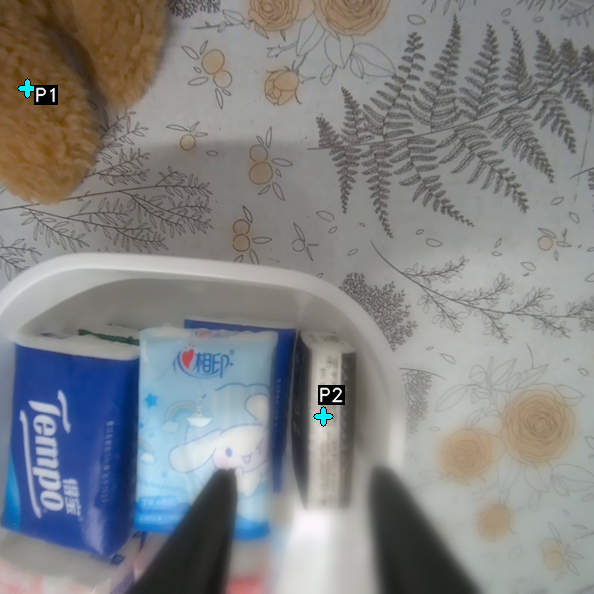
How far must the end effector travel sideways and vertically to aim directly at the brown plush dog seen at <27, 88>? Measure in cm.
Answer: left 11.2, up 9.8
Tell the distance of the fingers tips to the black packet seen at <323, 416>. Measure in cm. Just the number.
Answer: 3.9
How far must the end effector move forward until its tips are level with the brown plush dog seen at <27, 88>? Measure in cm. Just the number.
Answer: 9.0
